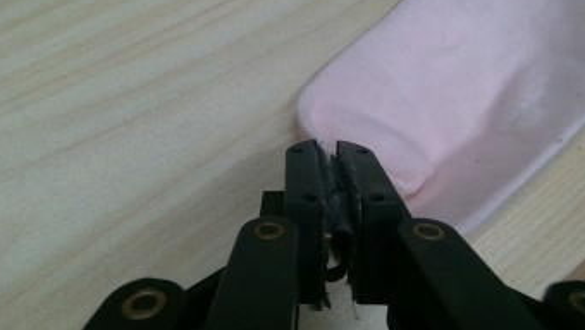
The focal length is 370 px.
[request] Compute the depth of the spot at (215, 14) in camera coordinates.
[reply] 4.9 inches
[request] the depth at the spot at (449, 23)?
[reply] 5.3 inches
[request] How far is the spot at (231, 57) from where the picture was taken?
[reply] 4.8 inches
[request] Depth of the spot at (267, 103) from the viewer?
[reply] 4.7 inches
